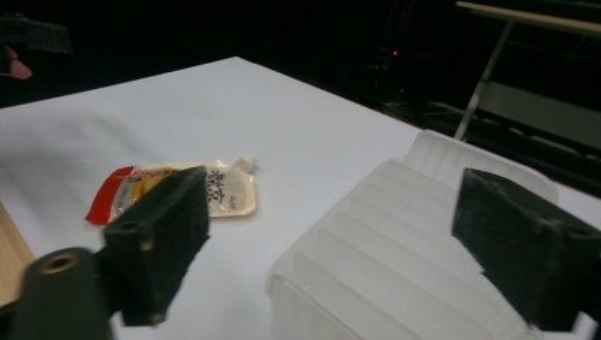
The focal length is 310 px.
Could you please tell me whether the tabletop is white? Yes, the tabletop is white.
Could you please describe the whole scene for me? A table stands in a dark room, with a small printed package with a red end lying on the left and a ribbed, translucent plastic item on the right. Dark gripper fingers reach in from both sides of the view. Part of a wooden object shows at the left edge, and dim equipment with a small red light is in the background.
Range to the point near x=396, y=261? Reply in plain English. 0.234 m from the camera.
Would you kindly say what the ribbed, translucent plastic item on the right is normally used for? It looks like a plastic container, which is normally used for holding or storing things.
How far from the camera would you say the spot at x=132, y=183 is? Reply in plain English. Roughly 0.331 m from the viewpoint.
